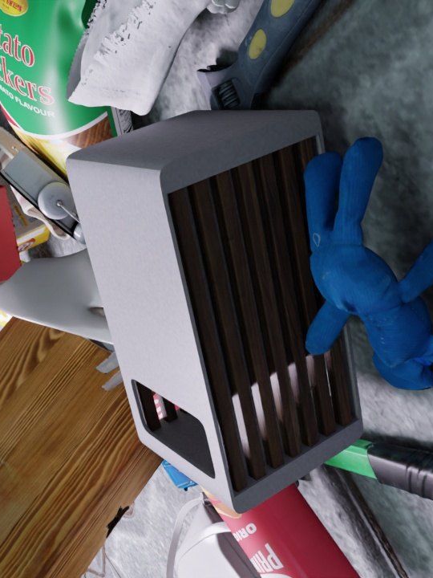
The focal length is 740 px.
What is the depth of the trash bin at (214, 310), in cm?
49.0
